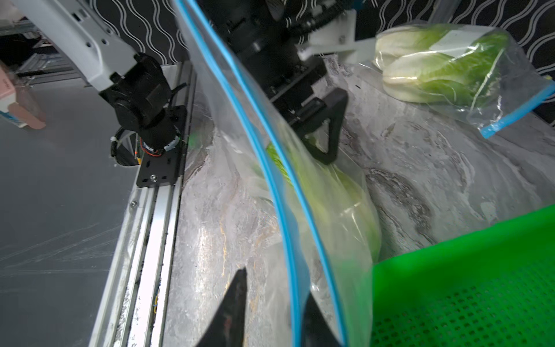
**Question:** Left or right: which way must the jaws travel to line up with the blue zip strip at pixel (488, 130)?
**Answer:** right

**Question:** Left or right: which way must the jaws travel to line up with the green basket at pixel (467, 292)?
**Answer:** right

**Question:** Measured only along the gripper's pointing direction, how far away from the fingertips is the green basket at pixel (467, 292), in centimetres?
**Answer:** 9.5 cm

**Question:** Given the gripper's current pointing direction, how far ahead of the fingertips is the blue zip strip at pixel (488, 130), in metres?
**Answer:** 0.233 m

